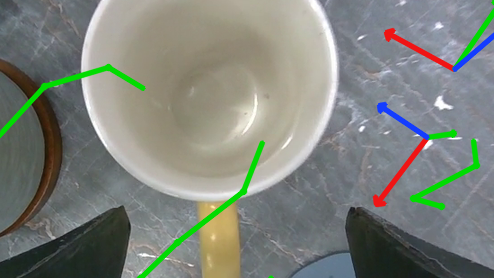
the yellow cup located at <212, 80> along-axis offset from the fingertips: 3.7 inches.
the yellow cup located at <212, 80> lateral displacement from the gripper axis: Left: 0.6 inches.
